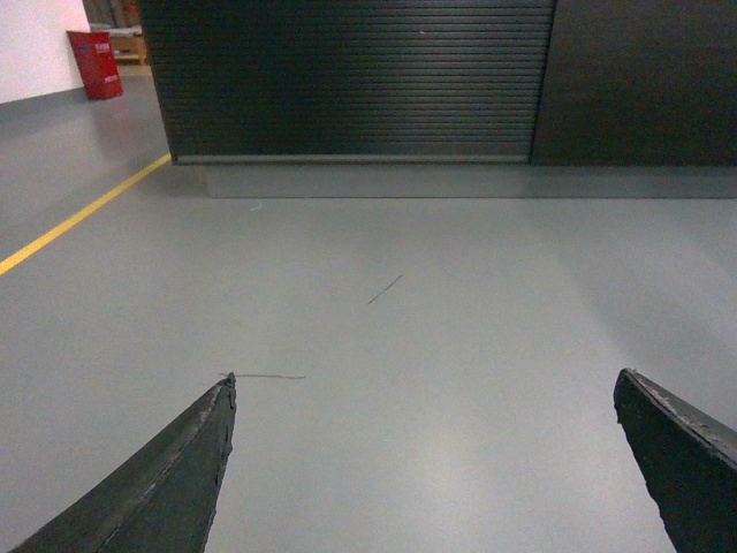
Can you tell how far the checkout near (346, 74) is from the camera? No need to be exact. 5 ft.
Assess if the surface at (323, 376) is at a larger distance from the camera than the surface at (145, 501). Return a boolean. True
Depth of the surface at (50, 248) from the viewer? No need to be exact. 5 ft.
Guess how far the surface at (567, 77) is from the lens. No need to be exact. 5 ft.
